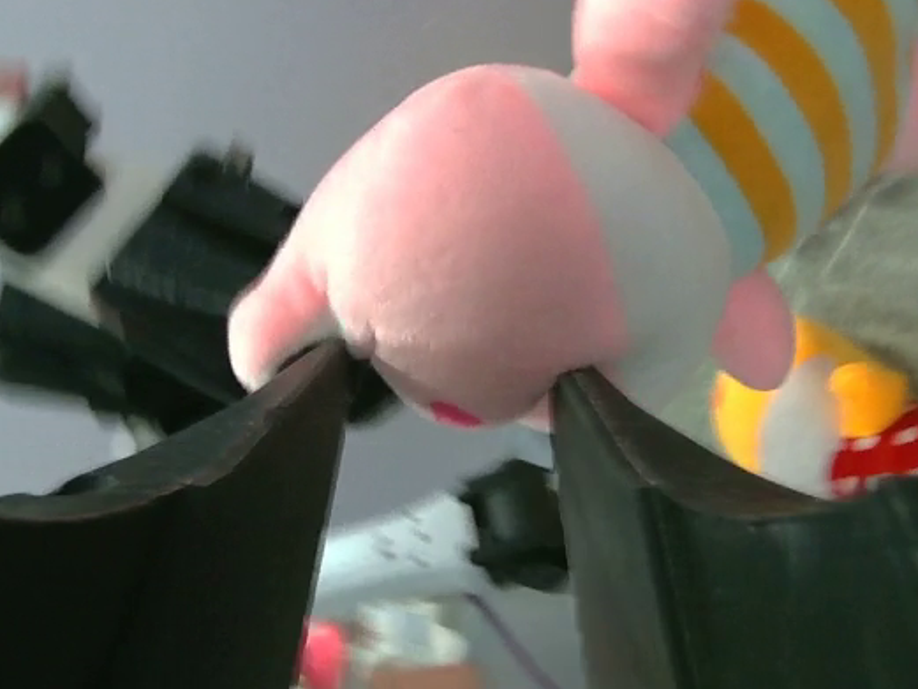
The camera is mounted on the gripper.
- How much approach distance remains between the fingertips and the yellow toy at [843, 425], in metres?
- Approximately 0.077 metres
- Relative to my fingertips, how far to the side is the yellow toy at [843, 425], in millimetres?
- Right: 185 millimetres
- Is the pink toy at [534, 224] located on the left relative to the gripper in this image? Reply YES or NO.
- NO
